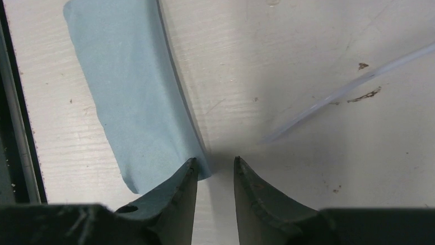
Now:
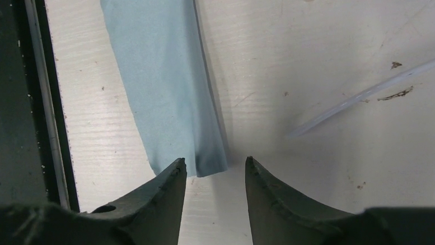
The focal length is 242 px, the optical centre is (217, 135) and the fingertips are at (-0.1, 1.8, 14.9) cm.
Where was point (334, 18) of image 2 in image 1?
[299, 21]
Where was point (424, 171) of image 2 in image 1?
[396, 172]
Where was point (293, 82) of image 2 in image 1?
[262, 87]
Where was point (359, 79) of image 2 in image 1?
[327, 81]
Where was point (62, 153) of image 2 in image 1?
[34, 170]
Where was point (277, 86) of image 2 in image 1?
[246, 91]
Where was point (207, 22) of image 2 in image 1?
[173, 29]
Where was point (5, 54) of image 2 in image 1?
out of view
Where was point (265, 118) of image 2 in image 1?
[237, 124]
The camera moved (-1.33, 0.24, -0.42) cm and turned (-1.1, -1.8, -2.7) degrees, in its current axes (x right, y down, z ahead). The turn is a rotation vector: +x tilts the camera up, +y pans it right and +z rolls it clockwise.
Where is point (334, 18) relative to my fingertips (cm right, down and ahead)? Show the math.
Same point in image 1: (299, 21)
Lens distortion: small
Corrected for the turn = (299, 21) rotated by (1.1, 1.8, 2.7) degrees = (314, 18)
Shift in x = 314 − 334 = -20 px
Pixels from centre = 314 − 217 = 97 px
Depth = (focal length × move right − pixels from centre × move ahead) ÷ shift = (242 × (-1.33) − 97 × (-0.42)) ÷ (-20) = (-321.86 − (-40.74)) ÷ (-20) = -281.12 ÷ (-20) = 14.1 cm
Right of the camera = (x − centre x) × depth ÷ focal length = (334 − 217) × 14.1 ÷ 242 = 6.8 cm
Down from the camera = (y − centre y) × depth ÷ focal length = (18 − 135) × 14.1 ÷ 242 = -6.8 cm
From the fingertips = (right, down, depth) − fingertips = (6.8, -6.8, 14.1) − (-0.1, 1.8, 14.9) = (6.9, -8.6, -0.8) cm
Would closing now pinch that exact spot? no
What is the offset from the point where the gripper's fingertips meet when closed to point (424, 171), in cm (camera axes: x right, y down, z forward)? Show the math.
Same point in image 1: (396, 172)
Lens distortion: small
Corrected for the turn = (396, 172) rotated by (1.1, 1.8, 2.7) degrees = (406, 177)
Shift in x = 406 − 424 = -18 px
Pixels from centre = 406 − 217 = 189 px
Depth = (focal length × move right − pixels from centre × move ahead) ÷ shift = (242 × (-1.33) − 189 × (-0.42)) ÷ (-18) = (-321.86 − (-79.38)) ÷ (-18) = -242.48 ÷ (-18) = 13.5 cm
Right of the camera ≈ 11.7 cm
Down from the camera ≈ 2.0 cm
From the fingertips = (right, down, depth) − fingertips = (11.7, 2.0, 13.5) − (-0.1, 1.8, 14.9) = (11.8, 0.2, -1.4) cm
Would closing now pinch that exact spot? no
